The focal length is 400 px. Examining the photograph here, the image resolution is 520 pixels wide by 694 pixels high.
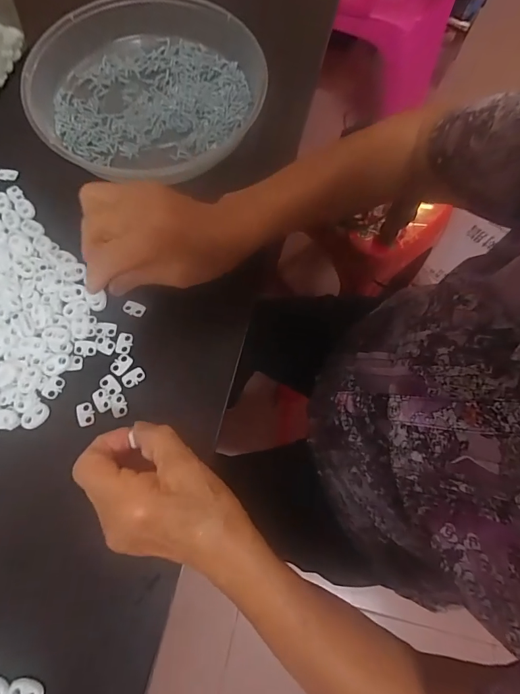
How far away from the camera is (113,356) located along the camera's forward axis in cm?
33.9

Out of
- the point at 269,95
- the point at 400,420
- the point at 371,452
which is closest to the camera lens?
the point at 400,420

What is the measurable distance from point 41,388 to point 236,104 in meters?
0.341

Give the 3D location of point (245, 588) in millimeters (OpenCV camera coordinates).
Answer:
(-9, 151, 248)

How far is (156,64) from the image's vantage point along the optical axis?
44.0cm

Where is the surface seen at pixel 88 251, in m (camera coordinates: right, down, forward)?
(-0.122, -0.068, 0.283)

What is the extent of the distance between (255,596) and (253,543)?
1.32 inches

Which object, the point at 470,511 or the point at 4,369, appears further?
the point at 4,369

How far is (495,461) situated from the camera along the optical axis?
250 millimetres

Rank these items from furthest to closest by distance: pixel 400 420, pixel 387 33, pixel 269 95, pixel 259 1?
pixel 387 33 → pixel 269 95 → pixel 259 1 → pixel 400 420

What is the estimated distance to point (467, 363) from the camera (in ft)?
0.924

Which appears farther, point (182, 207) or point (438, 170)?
point (438, 170)

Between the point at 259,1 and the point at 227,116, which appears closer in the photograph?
the point at 227,116

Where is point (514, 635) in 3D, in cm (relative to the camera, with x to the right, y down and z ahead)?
(14.6, 16.6, 22.8)

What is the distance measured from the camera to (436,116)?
1.068ft

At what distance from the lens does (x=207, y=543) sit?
23.4 centimetres

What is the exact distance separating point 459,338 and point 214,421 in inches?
14.94

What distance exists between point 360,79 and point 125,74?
1.181 meters

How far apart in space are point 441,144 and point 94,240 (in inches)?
10.66

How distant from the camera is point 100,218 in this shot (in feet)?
0.900

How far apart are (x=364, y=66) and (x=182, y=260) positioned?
4.572 feet

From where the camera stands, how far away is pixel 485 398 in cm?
26.2

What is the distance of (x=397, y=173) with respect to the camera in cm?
33.3
